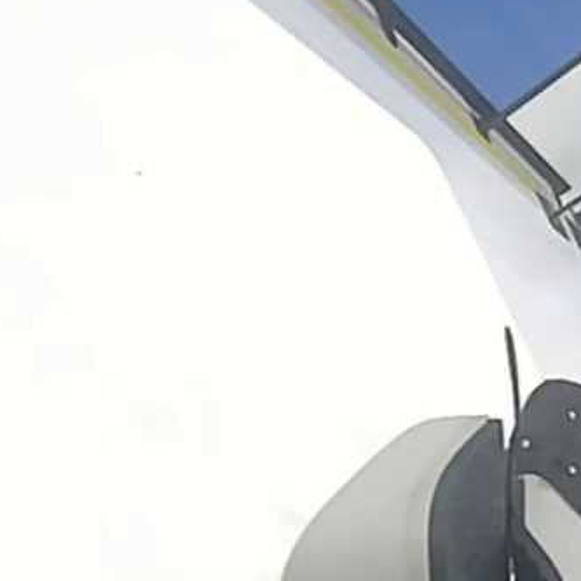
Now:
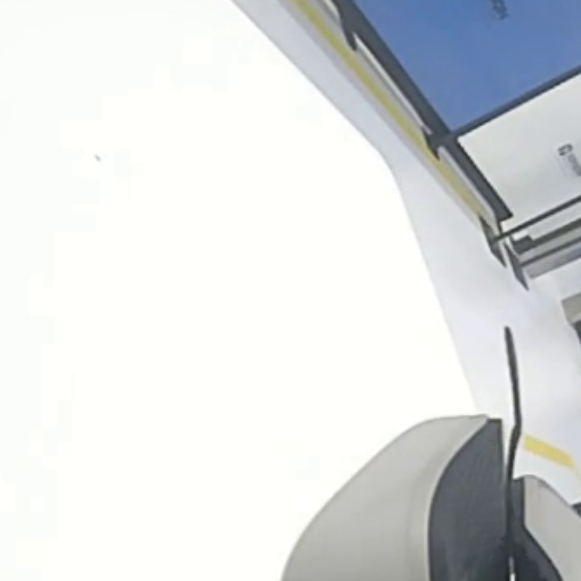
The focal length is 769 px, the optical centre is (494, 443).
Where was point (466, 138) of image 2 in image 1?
[516, 117]
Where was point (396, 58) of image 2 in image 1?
[436, 46]
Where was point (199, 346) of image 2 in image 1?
[258, 357]
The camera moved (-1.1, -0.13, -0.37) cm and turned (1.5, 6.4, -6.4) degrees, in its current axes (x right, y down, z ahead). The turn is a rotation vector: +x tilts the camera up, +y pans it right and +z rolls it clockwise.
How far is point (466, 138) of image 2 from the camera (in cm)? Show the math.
In image 1: (516, 117)
Lens distortion: small
With the camera's turn undone = (516, 117) rotated by (-1.5, -6.4, 6.4) degrees = (465, 140)
Shift in y = 140 - 138 = 2 px, too small to triangulate
Estimated depth ~ 278.8 cm
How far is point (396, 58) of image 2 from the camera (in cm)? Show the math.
In image 1: (436, 46)
Lens distortion: small
With the camera's turn undone = (436, 46) rotated by (-1.5, -6.4, 6.4) degrees = (394, 58)
Shift in x = 394 - 396 = -2 px, too small to triangulate
Estimated depth ~ 233.6 cm
